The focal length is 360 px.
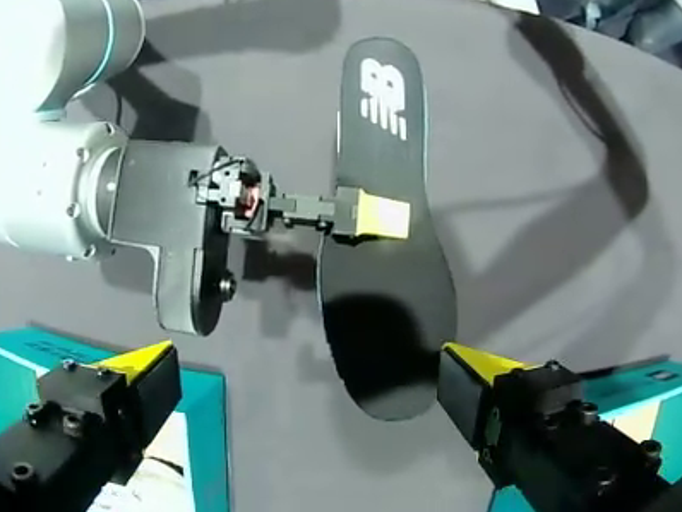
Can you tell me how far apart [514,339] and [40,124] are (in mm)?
566

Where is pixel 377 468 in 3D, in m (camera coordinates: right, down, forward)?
(0.054, 0.300, 0.446)

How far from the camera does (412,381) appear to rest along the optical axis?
22.4 cm

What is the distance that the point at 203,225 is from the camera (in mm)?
185

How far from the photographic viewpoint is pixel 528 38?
471mm

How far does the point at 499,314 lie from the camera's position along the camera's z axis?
456 millimetres

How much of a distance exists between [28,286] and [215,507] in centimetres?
46.5

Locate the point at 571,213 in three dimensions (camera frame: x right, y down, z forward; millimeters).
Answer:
(345, -55, 462)

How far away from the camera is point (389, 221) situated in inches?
8.61

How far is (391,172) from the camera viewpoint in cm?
22.7

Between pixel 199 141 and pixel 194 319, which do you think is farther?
pixel 199 141

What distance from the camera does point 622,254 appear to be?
18.12 inches

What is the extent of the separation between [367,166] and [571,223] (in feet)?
1.322

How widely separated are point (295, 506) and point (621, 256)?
0.629 metres

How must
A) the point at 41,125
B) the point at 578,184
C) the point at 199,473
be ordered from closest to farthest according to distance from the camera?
the point at 41,125
the point at 199,473
the point at 578,184

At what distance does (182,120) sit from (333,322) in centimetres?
40.3

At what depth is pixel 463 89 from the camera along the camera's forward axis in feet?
1.530

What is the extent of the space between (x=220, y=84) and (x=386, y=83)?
1.110 ft

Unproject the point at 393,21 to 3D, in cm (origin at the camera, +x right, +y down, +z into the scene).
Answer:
(8.5, -35.6, 46.9)

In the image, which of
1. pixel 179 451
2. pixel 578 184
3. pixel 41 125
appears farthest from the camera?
pixel 578 184

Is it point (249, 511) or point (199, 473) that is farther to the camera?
point (249, 511)

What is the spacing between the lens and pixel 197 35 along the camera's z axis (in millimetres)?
466

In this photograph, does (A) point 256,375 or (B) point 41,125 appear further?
(A) point 256,375
